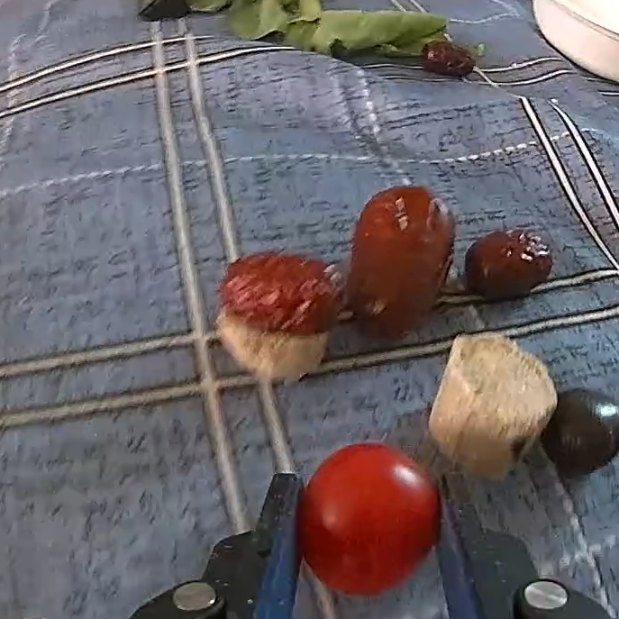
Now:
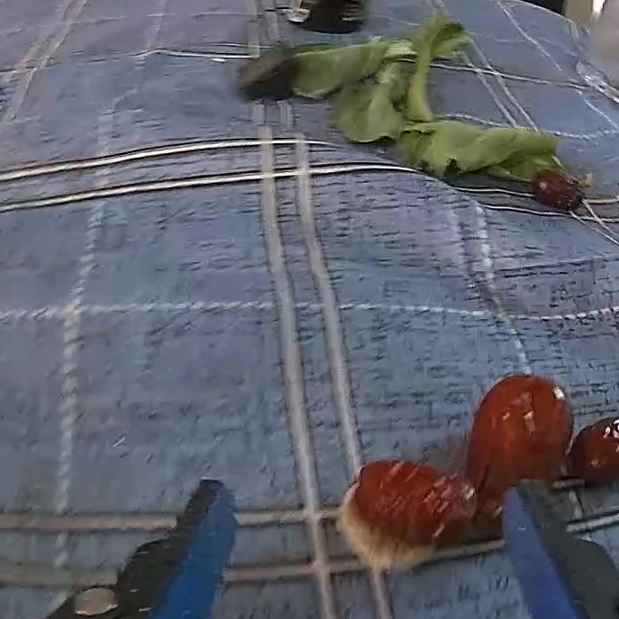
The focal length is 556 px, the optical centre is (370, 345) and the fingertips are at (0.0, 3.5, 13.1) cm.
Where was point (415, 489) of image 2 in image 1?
[275, 271]
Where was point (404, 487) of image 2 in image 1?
[264, 272]
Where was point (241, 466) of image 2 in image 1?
[133, 303]
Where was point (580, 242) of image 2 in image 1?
[468, 96]
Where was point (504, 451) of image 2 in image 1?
[379, 253]
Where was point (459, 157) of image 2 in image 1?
[344, 36]
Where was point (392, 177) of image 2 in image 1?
[275, 55]
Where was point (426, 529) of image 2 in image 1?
[291, 309]
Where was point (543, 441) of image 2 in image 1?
[419, 239]
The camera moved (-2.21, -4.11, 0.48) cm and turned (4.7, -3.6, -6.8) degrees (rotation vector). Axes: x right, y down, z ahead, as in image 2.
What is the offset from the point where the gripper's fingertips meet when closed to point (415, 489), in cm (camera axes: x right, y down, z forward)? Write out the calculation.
In image 1: (275, 271)
Lens distortion: small
With the camera's turn undone = (275, 271) rotated by (-4.7, 3.6, 6.8) degrees = (318, 309)
Disparity in y = 309 - 489 = -180 px
Pixels from centre = 309 - 345 = -36 px
Depth = (focal length * move down - pixels from centre * move ahead) / disparity = (556 * (-4.11) - (-36) * 0.48) / (-180) = (-2285.16 - (-17.28)) / (-180) = -2267.88 / (-180) = 12.6 cm
Right of the camera = (x - centre x) * depth / focal length = (415 - 370) * 12.6 / 556 = 1.0 cm
Down from the camera = (y - centre y) * depth / focal length = (489 - 345) * 12.6 / 556 = 3.3 cm
From the fingertips = (right, down, depth) - fingertips = (1.0, 3.3, 12.6) - (0.0, 3.5, 13.1) = (1.0, -0.2, -0.5) cm
Would the fingertips close on that exact spot? yes
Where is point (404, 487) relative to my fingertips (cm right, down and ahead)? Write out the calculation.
In image 1: (264, 272)
Lens distortion: small
With the camera's turn undone = (264, 272) rotated by (-4.7, 3.6, 6.8) degrees = (307, 309)
Disparity in y = 309 - 487 = -178 px
Pixels from centre = 309 - 345 = -36 px
Depth = (focal length * move down - pixels from centre * move ahead) / disparity = (556 * (-4.11) - (-36) * 0.48) / (-178) = (-2285.16 - (-17.28)) / (-178) = -2267.88 / (-178) = 12.7 cm
Right of the camera = (x - centre x) * depth / focal length = (404 - 370) * 12.7 / 556 = 0.8 cm
Down from the camera = (y - centre y) * depth / focal length = (487 - 345) * 12.7 / 556 = 3.2 cm
From the fingertips = (right, down, depth) - fingertips = (0.8, 3.2, 12.7) - (0.0, 3.5, 13.1) = (0.8, -0.3, -0.4) cm
Would the fingertips close on that exact spot? yes
